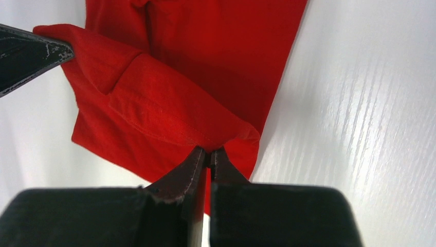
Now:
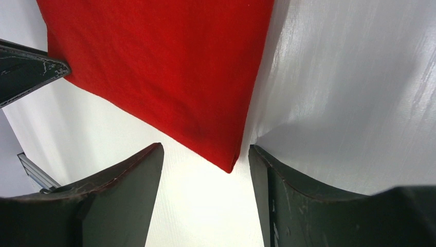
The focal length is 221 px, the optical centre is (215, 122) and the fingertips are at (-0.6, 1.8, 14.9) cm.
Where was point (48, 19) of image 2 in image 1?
[81, 104]
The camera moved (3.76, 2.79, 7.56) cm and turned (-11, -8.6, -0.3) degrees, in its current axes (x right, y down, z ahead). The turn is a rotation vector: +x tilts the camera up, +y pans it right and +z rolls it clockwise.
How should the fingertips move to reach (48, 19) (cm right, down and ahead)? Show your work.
Match in image 1: (81, 104)
Lens distortion: small
Corrected for the turn = (81, 104) rotated by (11, 8.6, 0.3) degrees = (120, 62)
Parallax in x = 120 - 48 = 72 px
Pixels from centre = 120 - 215 = -95 px
Depth = (focal length × move right - pixels from centre × move ahead) / parallax = (221 × 3.76 - (-95) × 7.56) / 72 = (830.96 - (-718.2)) / 72 = 1549.16 / 72 = 21.5 cm
Right of the camera ≈ -16.5 cm
Down from the camera ≈ -10.1 cm
Offset = (right, down, depth) - fingertips = (-16.5, -10.1, 21.5) - (-0.6, 1.8, 14.9) = (-15.9, -11.9, 6.6) cm
Between the fingers? no
